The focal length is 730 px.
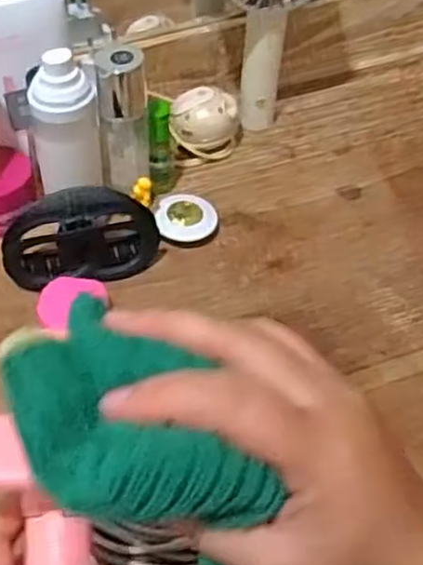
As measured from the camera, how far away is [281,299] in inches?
18.82

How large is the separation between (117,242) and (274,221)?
0.380 ft

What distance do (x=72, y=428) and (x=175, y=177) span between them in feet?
1.148

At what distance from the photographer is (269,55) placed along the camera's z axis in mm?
537

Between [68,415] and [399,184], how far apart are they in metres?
0.383

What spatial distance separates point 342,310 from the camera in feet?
1.558

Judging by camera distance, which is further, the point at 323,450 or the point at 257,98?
the point at 257,98

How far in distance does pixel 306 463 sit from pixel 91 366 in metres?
0.074

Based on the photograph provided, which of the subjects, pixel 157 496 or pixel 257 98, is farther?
pixel 257 98

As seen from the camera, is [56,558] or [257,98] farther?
[257,98]

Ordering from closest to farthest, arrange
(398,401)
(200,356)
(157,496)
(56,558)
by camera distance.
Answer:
(157,496)
(200,356)
(56,558)
(398,401)

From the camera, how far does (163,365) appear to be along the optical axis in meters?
0.244

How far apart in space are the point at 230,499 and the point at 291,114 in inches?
17.10

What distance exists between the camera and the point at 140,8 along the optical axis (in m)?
0.741

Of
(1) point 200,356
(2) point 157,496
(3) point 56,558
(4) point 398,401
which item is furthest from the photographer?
(4) point 398,401

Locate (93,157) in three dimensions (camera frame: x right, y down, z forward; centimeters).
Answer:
(-7.8, -8.2, 47.7)

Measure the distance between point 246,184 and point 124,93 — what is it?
13.2 centimetres

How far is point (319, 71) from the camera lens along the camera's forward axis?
0.627m

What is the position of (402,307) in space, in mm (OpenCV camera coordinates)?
(118, 16, 476)

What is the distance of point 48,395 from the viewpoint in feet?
0.750

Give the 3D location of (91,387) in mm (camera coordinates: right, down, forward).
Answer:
(-39, 34, 236)

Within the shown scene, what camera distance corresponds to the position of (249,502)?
22.5cm

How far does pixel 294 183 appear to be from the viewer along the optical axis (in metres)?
0.551
